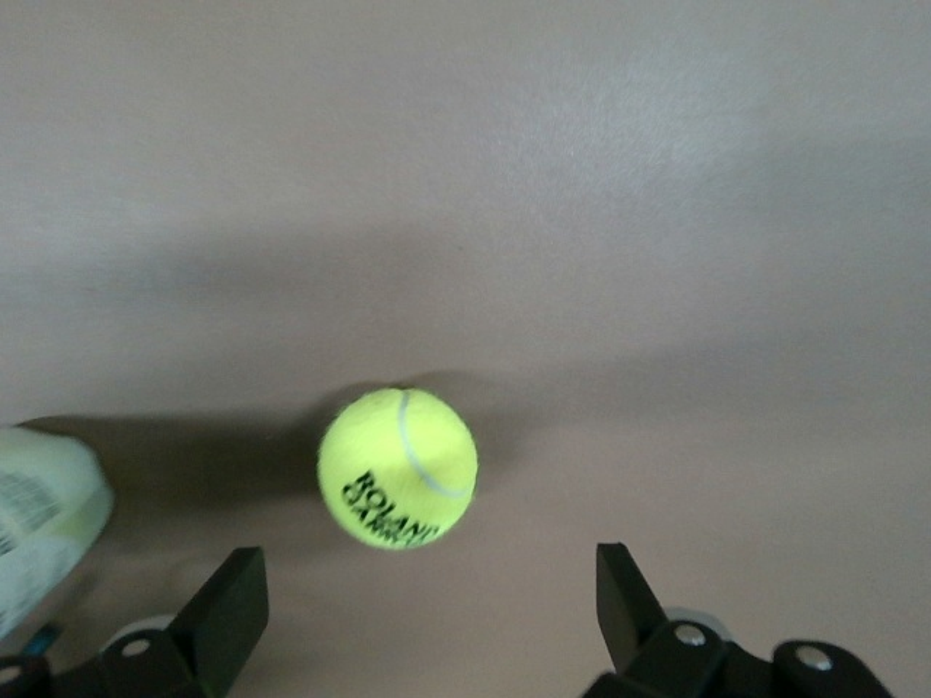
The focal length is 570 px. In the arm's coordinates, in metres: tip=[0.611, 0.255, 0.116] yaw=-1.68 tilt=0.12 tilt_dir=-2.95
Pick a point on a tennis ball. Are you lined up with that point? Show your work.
Tennis ball: at (399, 458)
Where the gripper would land: (434, 465)
Offset right in the picture ≈ -0.014 m
Offset up in the picture ≈ 0.005 m
Picture right, in the arm's axes = (cos(yaw), sin(yaw)) = (cos(-1.68), sin(-1.68)) = (-0.109, -0.994)
Picture up, in the arm's axes = (-sin(yaw), cos(yaw)) = (0.994, -0.109)
Move = offset right · picture right + offset up · picture up = -0.014 · (-0.109, -0.994) + 0.005 · (0.994, -0.109) = (0.006, 0.013) m
New position = tip + move = (0.611, 0.255) + (0.006, 0.013) = (0.617, 0.268) m
Length of the move = √(0.006² + 0.013²) = 0.014 m
Lined up (within 0.02 m)? 0.014 < 0.02, so yes
